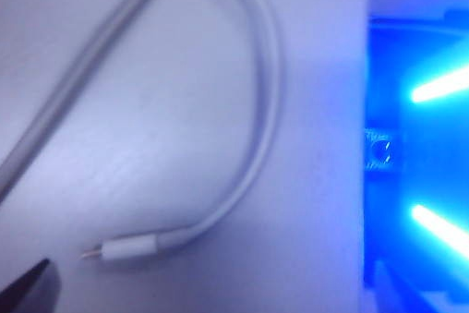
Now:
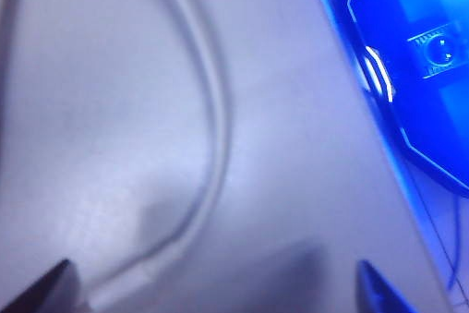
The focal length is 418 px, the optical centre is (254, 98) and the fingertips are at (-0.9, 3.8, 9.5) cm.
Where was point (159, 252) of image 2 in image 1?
[170, 231]
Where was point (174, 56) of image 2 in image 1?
[246, 96]
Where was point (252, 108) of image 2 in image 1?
[283, 158]
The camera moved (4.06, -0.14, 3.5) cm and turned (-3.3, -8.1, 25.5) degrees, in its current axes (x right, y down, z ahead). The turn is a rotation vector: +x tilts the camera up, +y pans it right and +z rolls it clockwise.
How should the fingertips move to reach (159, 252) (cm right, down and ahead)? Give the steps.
Match in image 1: (170, 231)
Lens distortion: small
Without the rotation = (170, 231) rotated by (3.3, 8.1, -25.5) degrees = (287, 214)
Disparity in x = 287 − 159 = 128 px
Pixels from centre = 287 − 254 = 33 px
Depth = (focal length × move right − pixels from centre × move ahead) / disparity = (418 × 4.06 − 33 × 3.5) / 128 = (1697.08 − 115.5) / 128 = 1581.58 / 128 = 12.4 cm
Right of the camera = (x − centre x) × depth / focal length = (159 − 254) × 12.4 / 418 = -2.8 cm
Down from the camera = (y − centre y) × depth / focal length = (252 − 98) × 12.4 / 418 = 4.6 cm
Offset = (right, down, depth) − fingertips = (-2.8, 4.6, 12.4) − (-0.9, 3.8, 9.5) = (-1.9, 0.8, 2.9) cm
Between the fingers? no
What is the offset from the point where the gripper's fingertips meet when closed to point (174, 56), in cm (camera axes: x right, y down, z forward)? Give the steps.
Match in image 1: (246, 96)
Lens distortion: small
Without the rotation = (246, 96) rotated by (3.3, 8.1, -25.5) degrees = (298, 63)
Disparity in x = 298 − 174 = 124 px
Pixels from centre = 298 − 254 = 44 px
Depth = (focal length × move right − pixels from centre × move ahead) / disparity = (418 × 4.06 − 44 × 3.5) / 124 = (1697.08 − 154) / 124 = 1543.08 / 124 = 12.4 cm
Right of the camera = (x − centre x) × depth / focal length = (174 − 254) × 12.4 / 418 = -2.4 cm
Down from the camera = (y − centre y) × depth / focal length = (56 − 98) × 12.4 / 418 = -1.2 cm
Offset = (right, down, depth) − fingertips = (-2.4, -1.2, 12.4) − (-0.9, 3.8, 9.5) = (-1.5, -5.0, 2.9) cm
Between the fingers? no
